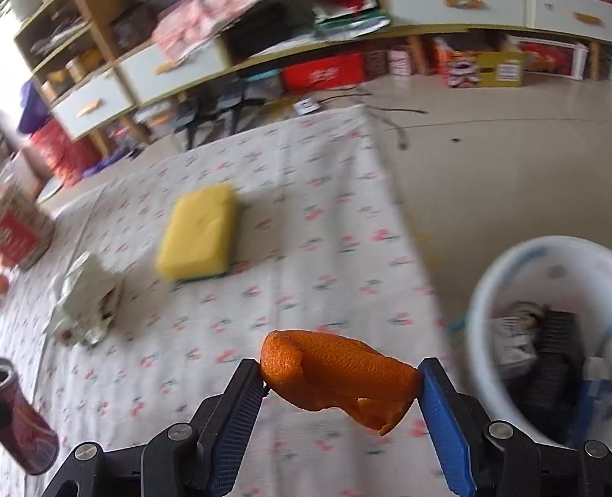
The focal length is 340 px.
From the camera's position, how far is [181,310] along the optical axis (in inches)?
10.65

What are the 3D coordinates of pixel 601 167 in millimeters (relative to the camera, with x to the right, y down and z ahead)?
(746, -236, 615)

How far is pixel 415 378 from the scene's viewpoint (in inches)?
3.84

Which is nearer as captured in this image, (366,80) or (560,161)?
(560,161)

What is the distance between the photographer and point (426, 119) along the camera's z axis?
87.0 centimetres

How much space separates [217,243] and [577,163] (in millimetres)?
865

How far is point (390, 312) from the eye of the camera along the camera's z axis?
0.731 ft

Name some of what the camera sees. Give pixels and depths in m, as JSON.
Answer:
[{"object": "white trash bin", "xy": [574, 344], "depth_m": 0.217}]

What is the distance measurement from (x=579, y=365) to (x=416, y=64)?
110.7cm

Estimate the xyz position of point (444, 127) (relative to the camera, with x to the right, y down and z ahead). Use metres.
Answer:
(0.364, -0.335, 0.829)

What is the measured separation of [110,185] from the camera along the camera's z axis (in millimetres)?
451

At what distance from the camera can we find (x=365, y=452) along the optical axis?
0.555 feet

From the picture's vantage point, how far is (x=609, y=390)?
8.22 inches

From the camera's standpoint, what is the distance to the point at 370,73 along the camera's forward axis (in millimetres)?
1094

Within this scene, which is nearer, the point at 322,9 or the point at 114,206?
the point at 114,206

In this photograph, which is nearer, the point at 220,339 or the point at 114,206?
the point at 220,339

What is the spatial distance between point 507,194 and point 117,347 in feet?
2.428

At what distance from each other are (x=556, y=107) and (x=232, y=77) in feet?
3.556
